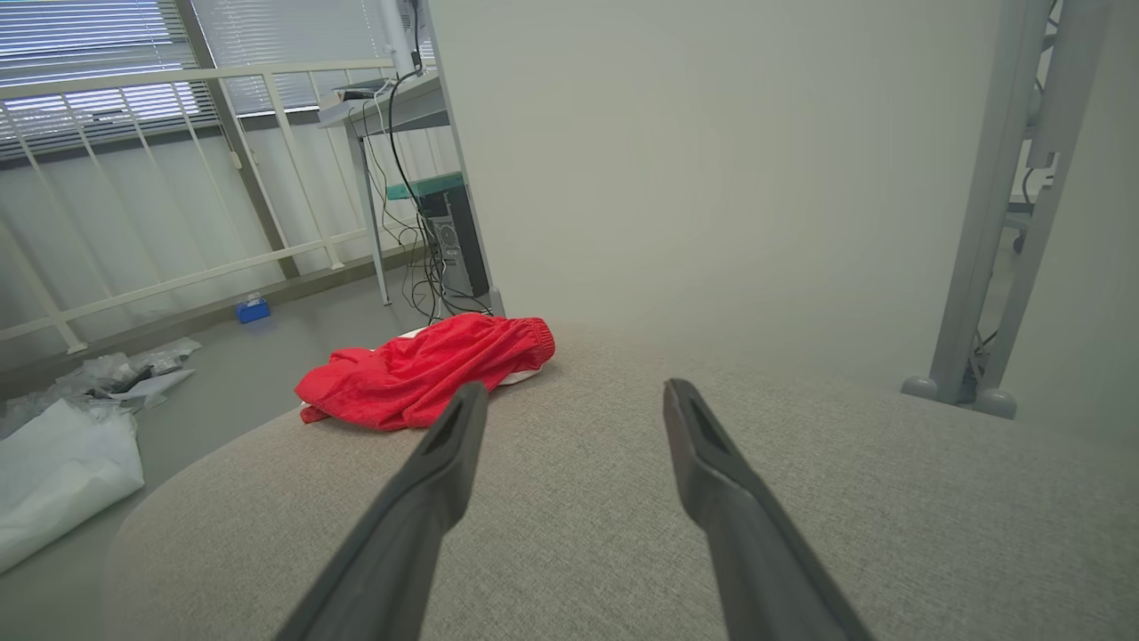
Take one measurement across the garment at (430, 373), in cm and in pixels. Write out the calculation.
True size ≈ 25.1 cm
Opposite edges: (301, 412), (552, 338)
Apparent size = sqrt((552 - 301)^2 + (412 - 338)^2) = 262 px
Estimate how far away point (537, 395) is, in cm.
37.6
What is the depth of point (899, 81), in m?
0.44
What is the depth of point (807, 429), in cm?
28.8
